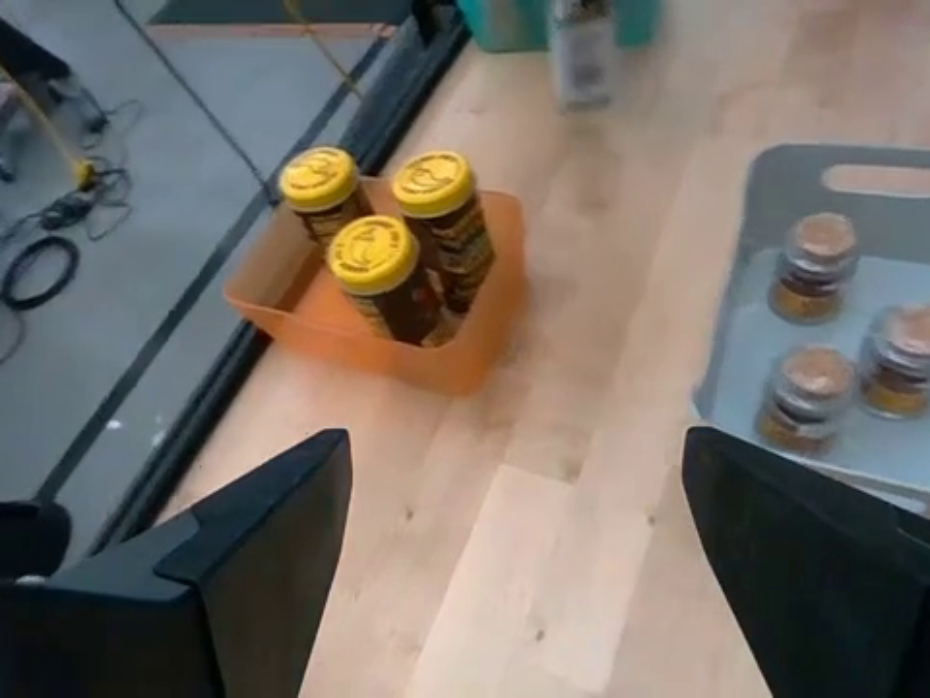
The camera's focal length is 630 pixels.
- To grasp the spice jar at (816, 270), what opening width is needed in mm? Reply in plain English.
- About 36 millimeters.
- Whats the length of the spice jar at (816, 270)
I need it in mm. Reply in plain English.
- Maybe 64 millimeters.
- Estimate, in the real 3D scene, the distance from the orange bin at (281, 289) to the spice jar at (816, 270). I need it in mm. Reply in plain English.
- Around 355 millimeters, point to point.
- Which of the orange bin and the spice jar at (816, 270) is at the front, depth-wise? Reply in plain English.
- The spice jar is in front.
